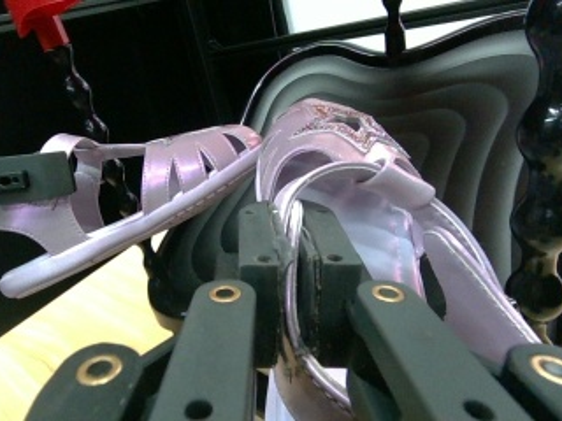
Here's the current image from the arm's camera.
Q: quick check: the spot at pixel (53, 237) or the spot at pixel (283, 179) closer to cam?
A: spot at pixel (283, 179)
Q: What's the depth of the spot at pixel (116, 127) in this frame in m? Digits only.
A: 1.243
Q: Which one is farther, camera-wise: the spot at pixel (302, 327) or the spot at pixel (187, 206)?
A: spot at pixel (187, 206)
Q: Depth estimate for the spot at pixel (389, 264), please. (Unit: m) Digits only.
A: 0.133
